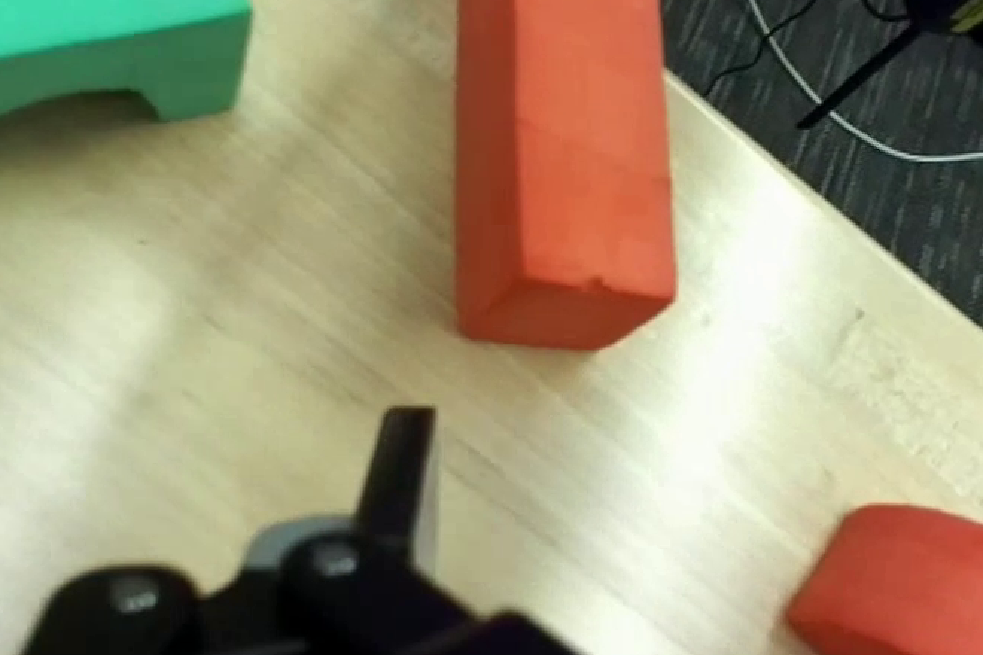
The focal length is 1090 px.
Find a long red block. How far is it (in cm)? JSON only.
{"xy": [578, 64], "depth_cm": 23.5}
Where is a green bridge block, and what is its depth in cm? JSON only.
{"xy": [17, 6], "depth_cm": 19.5}
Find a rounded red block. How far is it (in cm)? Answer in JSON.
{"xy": [927, 609], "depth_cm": 23.3}
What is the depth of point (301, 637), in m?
0.107
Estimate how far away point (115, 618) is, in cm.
10.0
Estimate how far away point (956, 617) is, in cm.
23.0
